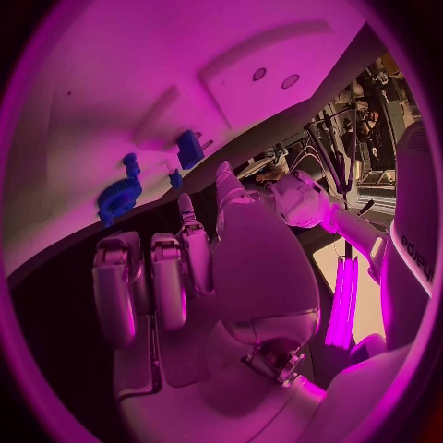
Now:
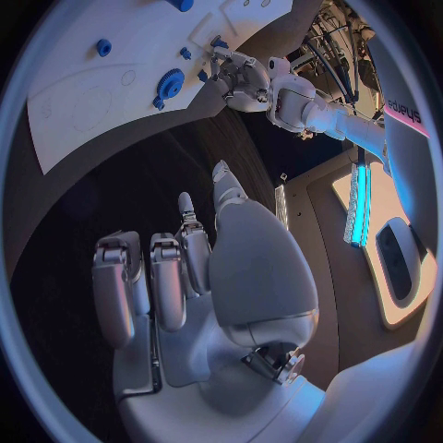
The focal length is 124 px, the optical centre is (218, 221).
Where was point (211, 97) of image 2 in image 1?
[193, 182]
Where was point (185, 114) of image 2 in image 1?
[159, 200]
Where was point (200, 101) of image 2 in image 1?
[178, 188]
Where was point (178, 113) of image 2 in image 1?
[147, 203]
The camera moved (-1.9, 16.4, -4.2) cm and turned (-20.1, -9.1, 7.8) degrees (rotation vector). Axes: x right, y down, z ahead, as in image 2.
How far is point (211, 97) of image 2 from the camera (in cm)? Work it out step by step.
In image 1: (193, 182)
Lens distortion: too large to triangulate
Depth ~ 41.0 cm
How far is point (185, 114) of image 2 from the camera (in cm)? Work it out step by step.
In image 1: (159, 200)
Lens distortion: too large to triangulate
Depth ~ 39.1 cm
